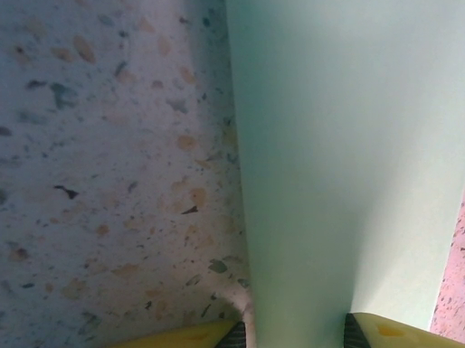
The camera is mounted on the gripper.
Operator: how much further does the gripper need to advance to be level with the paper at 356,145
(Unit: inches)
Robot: About 0.4 in.
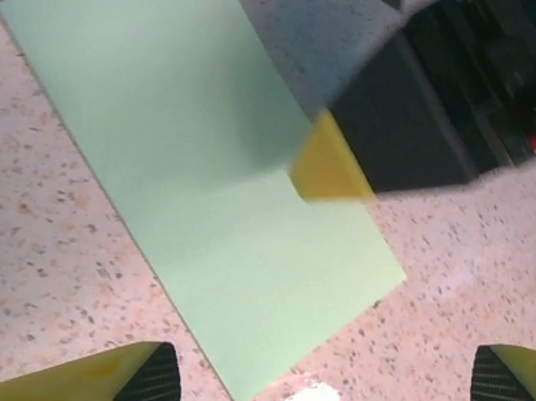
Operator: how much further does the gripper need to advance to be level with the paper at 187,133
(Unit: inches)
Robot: About 6.2 in.
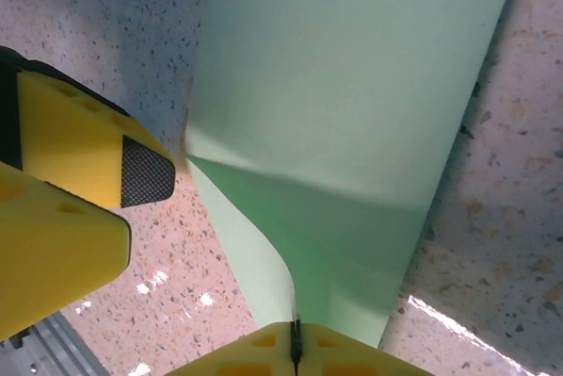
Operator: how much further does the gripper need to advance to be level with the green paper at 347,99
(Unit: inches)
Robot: About 1.7 in.
